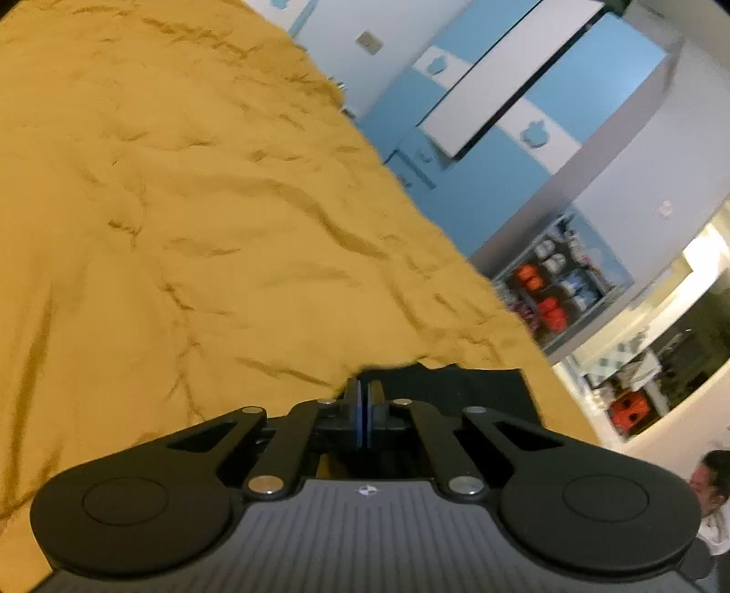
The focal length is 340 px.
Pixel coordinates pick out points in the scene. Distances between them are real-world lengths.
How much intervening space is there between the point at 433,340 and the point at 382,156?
73.36 inches

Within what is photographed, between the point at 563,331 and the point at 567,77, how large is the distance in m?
1.313

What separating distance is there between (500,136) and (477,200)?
14.19 inches

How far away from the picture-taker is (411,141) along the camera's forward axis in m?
1.800

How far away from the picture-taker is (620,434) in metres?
3.065

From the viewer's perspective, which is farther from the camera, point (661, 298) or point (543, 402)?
point (661, 298)

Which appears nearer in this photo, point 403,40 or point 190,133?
point 190,133

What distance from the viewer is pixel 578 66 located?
1.122 meters

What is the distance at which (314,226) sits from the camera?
365 mm

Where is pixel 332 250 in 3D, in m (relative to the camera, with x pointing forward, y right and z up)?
(0.357, -0.039, 0.058)

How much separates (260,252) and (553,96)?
5.502 feet

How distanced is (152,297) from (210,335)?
46 mm

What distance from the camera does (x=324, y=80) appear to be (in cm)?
109.4

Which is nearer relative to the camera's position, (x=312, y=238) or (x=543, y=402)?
(x=312, y=238)

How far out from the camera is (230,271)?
24.6 cm

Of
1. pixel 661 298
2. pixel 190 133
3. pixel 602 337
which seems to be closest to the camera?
pixel 190 133

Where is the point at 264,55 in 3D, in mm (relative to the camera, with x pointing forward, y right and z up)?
(880, -353, 840)

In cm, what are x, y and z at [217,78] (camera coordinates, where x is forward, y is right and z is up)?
(54.5, -31.8, 47.5)

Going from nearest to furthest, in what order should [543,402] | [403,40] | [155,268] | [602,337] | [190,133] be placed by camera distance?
[155,268]
[190,133]
[543,402]
[403,40]
[602,337]

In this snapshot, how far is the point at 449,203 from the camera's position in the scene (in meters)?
1.659

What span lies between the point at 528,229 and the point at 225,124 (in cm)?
164.3

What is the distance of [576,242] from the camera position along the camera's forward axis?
60.57 inches

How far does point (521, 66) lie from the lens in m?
1.311
